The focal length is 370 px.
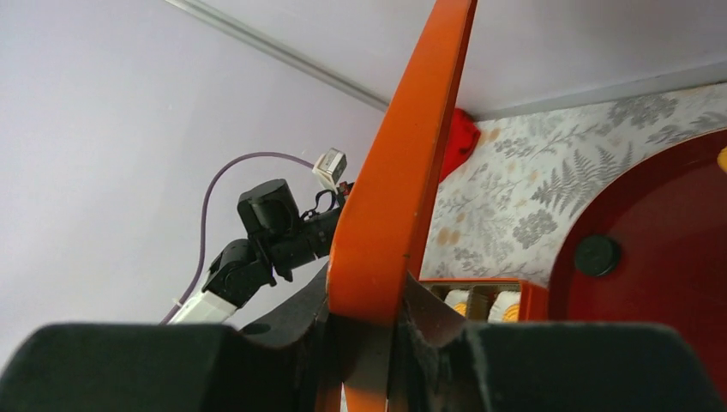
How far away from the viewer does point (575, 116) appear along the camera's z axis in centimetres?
51.9

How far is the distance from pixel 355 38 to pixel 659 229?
20.44 inches

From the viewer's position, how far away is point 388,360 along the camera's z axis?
98 millimetres

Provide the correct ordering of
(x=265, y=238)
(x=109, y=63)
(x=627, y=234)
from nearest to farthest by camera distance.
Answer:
1. (x=627, y=234)
2. (x=265, y=238)
3. (x=109, y=63)

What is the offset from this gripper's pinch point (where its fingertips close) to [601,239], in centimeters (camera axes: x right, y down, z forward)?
(25.3, 1.4, 24.7)

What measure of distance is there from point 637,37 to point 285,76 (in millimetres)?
682

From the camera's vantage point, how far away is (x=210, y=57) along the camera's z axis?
0.805m

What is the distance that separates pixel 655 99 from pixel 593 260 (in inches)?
7.89

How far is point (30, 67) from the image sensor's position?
2.325ft

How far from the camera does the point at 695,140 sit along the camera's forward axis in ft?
1.117

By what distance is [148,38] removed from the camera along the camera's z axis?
2.506 ft

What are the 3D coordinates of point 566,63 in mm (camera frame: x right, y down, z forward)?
(260, -191, 480)

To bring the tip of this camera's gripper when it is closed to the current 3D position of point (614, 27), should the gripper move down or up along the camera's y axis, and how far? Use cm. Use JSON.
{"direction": "up", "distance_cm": 20.9}

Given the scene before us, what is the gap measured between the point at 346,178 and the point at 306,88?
0.235m

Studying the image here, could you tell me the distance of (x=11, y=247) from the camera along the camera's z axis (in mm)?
732

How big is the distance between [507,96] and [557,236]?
28.4 centimetres

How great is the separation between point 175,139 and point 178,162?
50 millimetres

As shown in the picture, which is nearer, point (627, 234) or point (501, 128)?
point (627, 234)

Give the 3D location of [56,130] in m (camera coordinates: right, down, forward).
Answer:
(-0.622, -0.161, 0.733)

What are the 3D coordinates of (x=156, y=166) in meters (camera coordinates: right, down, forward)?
(-0.456, -0.096, 0.797)

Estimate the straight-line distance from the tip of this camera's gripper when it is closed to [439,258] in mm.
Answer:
570

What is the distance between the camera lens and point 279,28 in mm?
725

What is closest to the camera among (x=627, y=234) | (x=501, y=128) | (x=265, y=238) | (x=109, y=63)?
(x=627, y=234)

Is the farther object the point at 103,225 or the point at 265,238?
the point at 103,225

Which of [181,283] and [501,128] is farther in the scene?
[181,283]

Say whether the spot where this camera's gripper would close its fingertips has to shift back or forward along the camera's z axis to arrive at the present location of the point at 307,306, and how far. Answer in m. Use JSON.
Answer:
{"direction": "back", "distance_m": 0.056}

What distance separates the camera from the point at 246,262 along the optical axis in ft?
1.554
